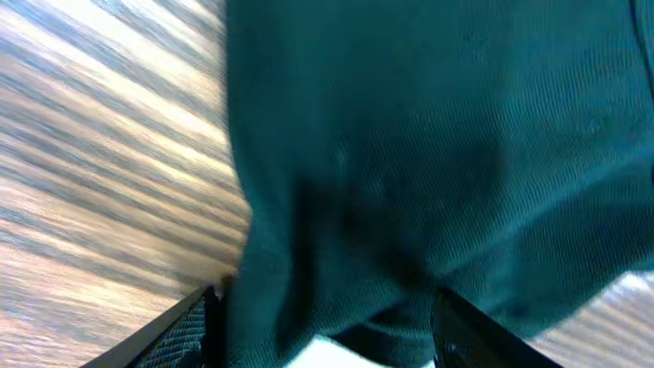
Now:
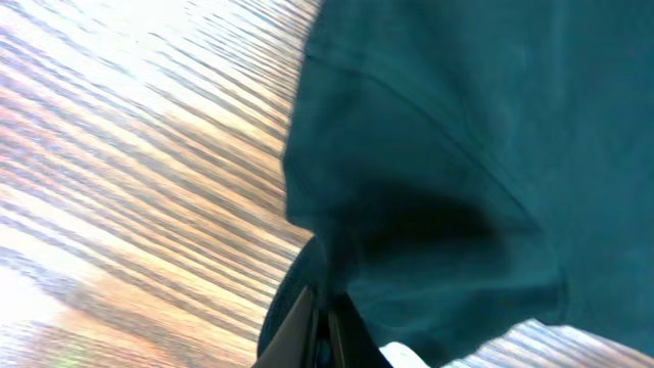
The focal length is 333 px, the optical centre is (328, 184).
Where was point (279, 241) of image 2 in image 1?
[216, 134]
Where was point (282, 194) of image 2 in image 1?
[217, 29]
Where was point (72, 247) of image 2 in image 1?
out of view
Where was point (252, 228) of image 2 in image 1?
[159, 104]
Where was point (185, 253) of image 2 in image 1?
[19, 151]
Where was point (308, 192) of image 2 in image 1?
[272, 29]
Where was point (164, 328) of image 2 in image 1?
[14, 288]
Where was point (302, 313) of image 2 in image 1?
on the gripper
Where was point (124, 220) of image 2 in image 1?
out of view
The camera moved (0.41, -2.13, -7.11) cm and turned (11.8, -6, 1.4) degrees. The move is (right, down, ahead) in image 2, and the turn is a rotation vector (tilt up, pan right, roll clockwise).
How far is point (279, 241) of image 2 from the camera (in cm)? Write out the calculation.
In image 1: (216, 134)
Lens distortion: small
With the camera's turn undone = (216, 134) rotated by (-11.8, 6, -1.4) degrees = (254, 206)
Shift in y = 206 − 241 = -35 px
Pixels from centre = 206 − 184 = 22 px
Depth = (focal length × move down − pixels from centre × move ahead) / shift = (333 × (-2.13) − 22 × (-7.11)) / (-35) = (-709.29 − (-156.42)) / (-35) = -552.87 / (-35) = 15.8 cm
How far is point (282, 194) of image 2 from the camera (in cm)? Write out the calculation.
In image 1: (217, 29)
Lens distortion: small
With the camera's turn undone = (217, 29) rotated by (-11.8, 6, -1.4) degrees = (258, 111)
Shift in y = 111 − 194 = -83 px
Pixels from centre = 111 − 184 = -73 px
Depth = (focal length × move down − pixels from centre × move ahead) / shift = (333 × (-2.13) − (-73) × (-7.11)) / (-83) = (-709.29 − 519.03) / (-83) = -1228.32 / (-83) = 14.8 cm
